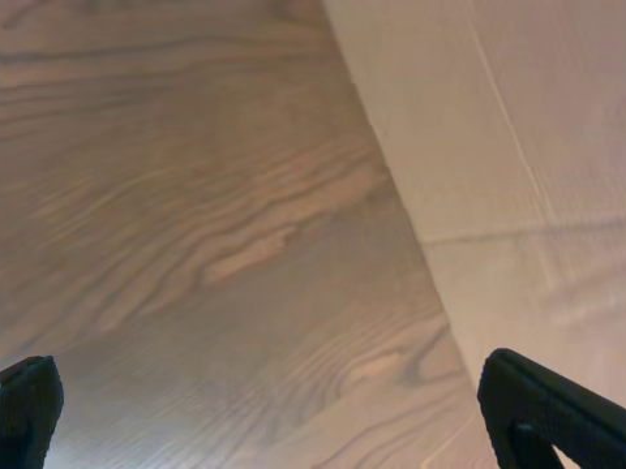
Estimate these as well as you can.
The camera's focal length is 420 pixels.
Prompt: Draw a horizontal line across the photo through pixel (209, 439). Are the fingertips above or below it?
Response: above

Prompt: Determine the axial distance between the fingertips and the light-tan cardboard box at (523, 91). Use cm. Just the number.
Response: 30.8

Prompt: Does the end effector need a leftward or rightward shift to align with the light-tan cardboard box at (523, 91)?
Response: right

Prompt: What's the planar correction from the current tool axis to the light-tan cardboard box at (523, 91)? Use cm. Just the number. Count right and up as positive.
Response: (22.1, 3.2)

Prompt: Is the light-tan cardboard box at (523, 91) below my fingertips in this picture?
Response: no

